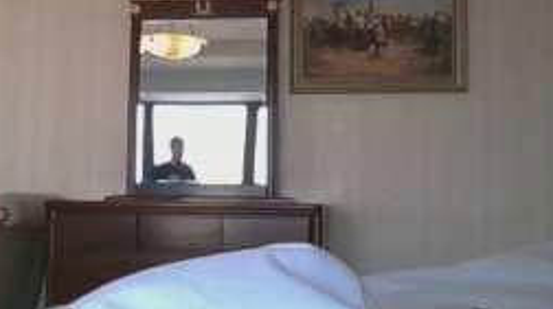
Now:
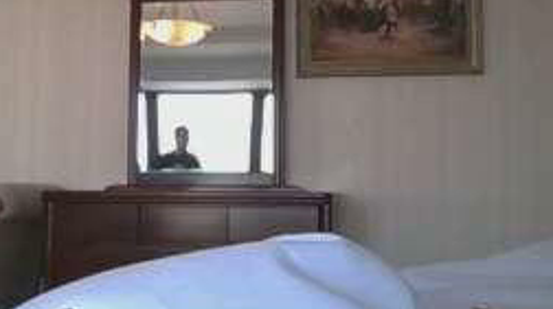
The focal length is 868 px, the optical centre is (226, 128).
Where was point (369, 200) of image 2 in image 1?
[357, 212]
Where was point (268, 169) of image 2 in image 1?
[261, 181]
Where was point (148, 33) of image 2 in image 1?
[146, 48]
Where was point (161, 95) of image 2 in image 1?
[157, 106]
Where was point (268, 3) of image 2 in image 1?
[263, 21]
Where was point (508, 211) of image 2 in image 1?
[490, 223]
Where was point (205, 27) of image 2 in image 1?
[201, 41]
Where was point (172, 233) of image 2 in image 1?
[169, 241]
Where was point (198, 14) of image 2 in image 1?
[195, 30]
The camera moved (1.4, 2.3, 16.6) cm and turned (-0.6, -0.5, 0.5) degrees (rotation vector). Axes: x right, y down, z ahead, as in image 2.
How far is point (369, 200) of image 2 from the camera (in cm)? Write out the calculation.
Same point in image 1: (357, 212)
Lens distortion: small
Corrected for the turn = (357, 212) rotated by (0.6, 0.5, -0.5) degrees = (365, 202)
Parallax in x = 365 - 369 = -4 px, too small to triangulate
Depth ≈ 374.3 cm
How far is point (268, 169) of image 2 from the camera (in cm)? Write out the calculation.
Same point in image 1: (261, 181)
Lens distortion: small
Corrected for the turn = (261, 181) rotated by (0.6, 0.5, -0.5) degrees = (269, 172)
Parallax in y = 172 - 169 = 3 px, too small to triangulate
Depth ≈ 379.5 cm
